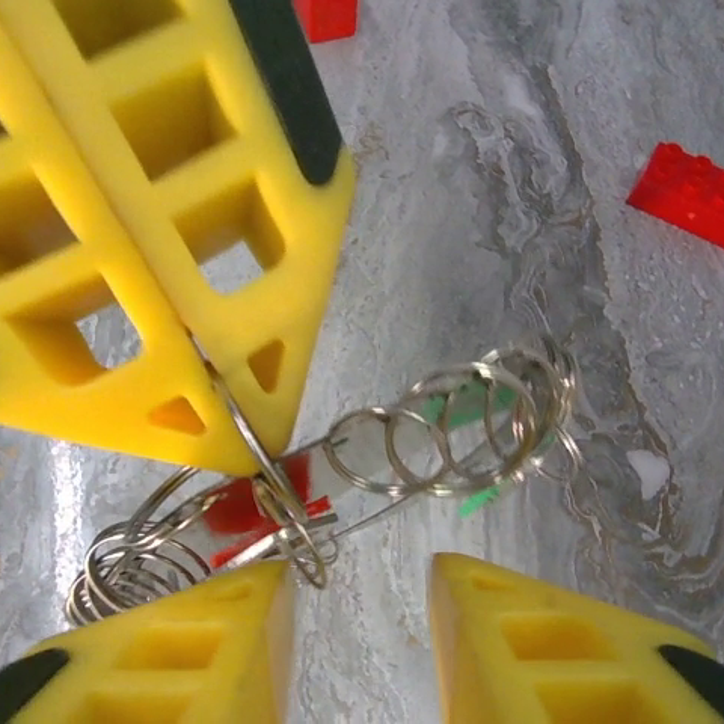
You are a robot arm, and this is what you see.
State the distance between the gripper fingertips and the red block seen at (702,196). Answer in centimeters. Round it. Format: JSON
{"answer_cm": 29}
